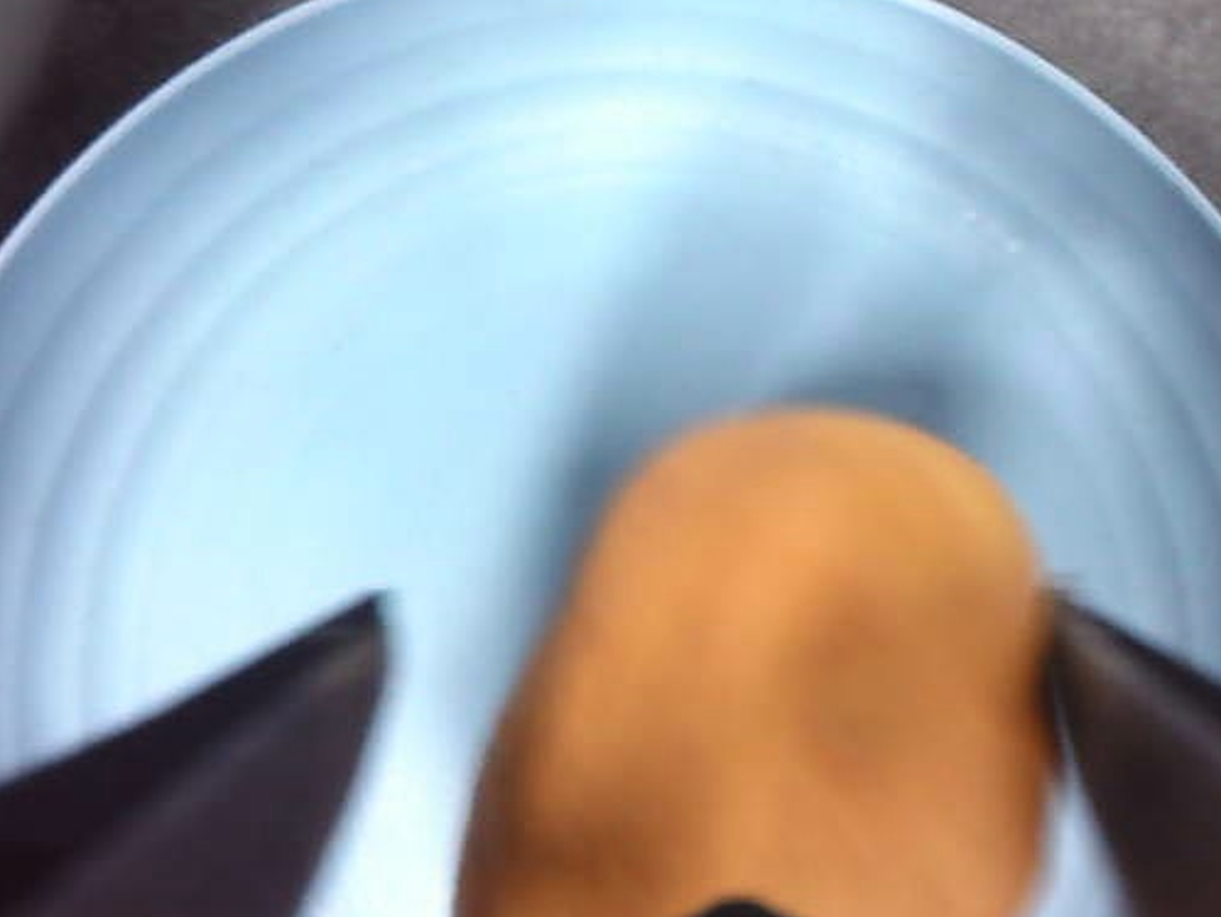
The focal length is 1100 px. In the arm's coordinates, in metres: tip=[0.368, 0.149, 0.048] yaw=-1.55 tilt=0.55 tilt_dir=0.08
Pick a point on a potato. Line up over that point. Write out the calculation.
Potato: pixel (773, 680)
Where the gripper would land: (719, 619)
Offset right in the picture ≈ 0.006 m
Offset up in the picture ≈ -0.005 m
Picture right, in the arm's axes = (cos(yaw), sin(yaw)) = (cos(-1.55), sin(-1.55)) = (0.021, -1.000)
Picture up, in the arm's axes = (-sin(yaw), cos(yaw)) = (1.000, 0.021)
Move = offset right * picture right + offset up * picture up = 0.006 * (0.021, -1.000) + (-0.005) * (1.000, 0.021) = (-0.005, -0.006) m
New position = tip + move = (0.368, 0.149) + (-0.005, -0.006) = (0.363, 0.143) m
Distance to move = sqrt((-0.005)^2 + (-0.006)^2) = 0.008 m
Lined up before moving (within 0.02 m)? 0.008 < 0.02, so yes
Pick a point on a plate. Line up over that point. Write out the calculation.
Plate: pixel (528, 312)
Where the gripper would land: (719, 619)
Offset right in the picture ≈ -0.030 m
Offset up in the picture ≈ 0.045 m
Picture right, in the arm's axes = (cos(yaw), sin(yaw)) = (cos(-1.55), sin(-1.55)) = (0.021, -1.000)
Picture up, in the arm's axes = (-sin(yaw), cos(yaw)) = (1.000, 0.021)
Move = offset right * picture right + offset up * picture up = -0.030 * (0.021, -1.000) + 0.045 * (1.000, 0.021) = (0.044, 0.031) m
New position = tip + move = (0.368, 0.149) + (0.044, 0.031) = (0.412, 0.180) m
Distance to move = sqrt(0.044^2 + 0.031^2) = 0.054 m
Lined up before moving (within 0.02 m)? 0.054 >= 0.02, so no
